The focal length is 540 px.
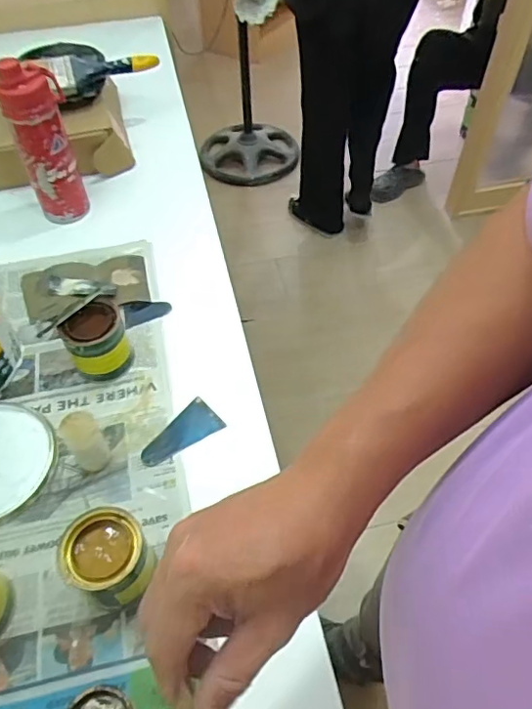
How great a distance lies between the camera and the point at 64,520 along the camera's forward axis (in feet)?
1.801

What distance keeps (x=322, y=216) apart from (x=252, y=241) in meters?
0.351

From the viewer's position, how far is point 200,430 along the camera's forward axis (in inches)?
24.20

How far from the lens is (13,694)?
0.458 metres

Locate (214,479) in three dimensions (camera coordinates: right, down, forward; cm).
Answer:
(-5.5, 13.4, 57.8)

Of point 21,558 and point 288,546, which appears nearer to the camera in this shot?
point 288,546

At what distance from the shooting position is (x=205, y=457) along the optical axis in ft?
1.953

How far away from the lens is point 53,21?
1151 mm

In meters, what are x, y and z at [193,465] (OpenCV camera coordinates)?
(-0.080, 0.121, 0.590)

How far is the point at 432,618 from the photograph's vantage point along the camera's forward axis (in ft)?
0.862

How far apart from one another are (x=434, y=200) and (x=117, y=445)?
168.9 cm

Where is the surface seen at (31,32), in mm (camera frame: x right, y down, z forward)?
(-461, -633, 1092)

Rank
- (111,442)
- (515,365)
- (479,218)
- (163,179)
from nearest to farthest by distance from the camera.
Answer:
(515,365) < (111,442) < (163,179) < (479,218)

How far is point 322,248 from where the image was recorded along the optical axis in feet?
6.091

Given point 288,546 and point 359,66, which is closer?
point 288,546

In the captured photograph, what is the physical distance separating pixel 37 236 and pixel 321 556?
0.701 meters

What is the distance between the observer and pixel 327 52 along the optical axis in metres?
1.447

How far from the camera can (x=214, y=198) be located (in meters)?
1.915

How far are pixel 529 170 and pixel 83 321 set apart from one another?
182.9cm

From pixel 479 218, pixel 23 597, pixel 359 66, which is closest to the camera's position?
pixel 23 597

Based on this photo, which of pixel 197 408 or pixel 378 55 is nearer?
pixel 197 408

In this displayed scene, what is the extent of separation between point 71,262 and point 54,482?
32.8cm

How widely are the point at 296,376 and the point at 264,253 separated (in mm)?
470
